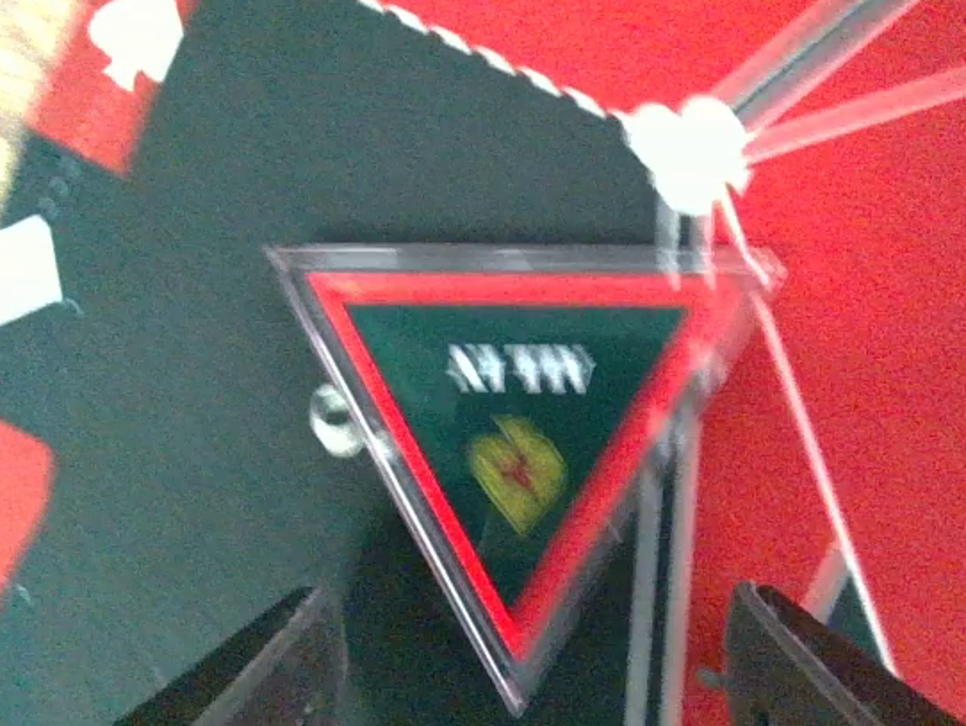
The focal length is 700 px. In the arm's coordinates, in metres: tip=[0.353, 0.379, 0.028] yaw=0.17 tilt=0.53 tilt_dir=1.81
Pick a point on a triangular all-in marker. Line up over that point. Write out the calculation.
Triangular all-in marker: pixel (515, 380)
Spot straight below the gripper: (534, 622)
Offset right in the image ~ -0.002 m
Offset up in the image ~ 0.034 m
Image right, in the arm's axes = (cos(yaw), sin(yaw)) = (cos(0.17), sin(0.17)) = (0.986, 0.169)
Image up, in the arm's axes = (-sin(yaw), cos(yaw)) = (-0.169, 0.986)
Move = offset right * image right + offset up * image up = -0.002 * (0.986, 0.169) + 0.034 * (-0.169, 0.986) = (-0.008, 0.033) m
Goal = tip + move = (0.353, 0.379) + (-0.008, 0.033) = (0.345, 0.412) m
Length of the move = sqrt((-0.008)**2 + 0.033**2) = 0.034 m
Lined up to begin with (within 0.02 m)? 0.034 >= 0.02, so no
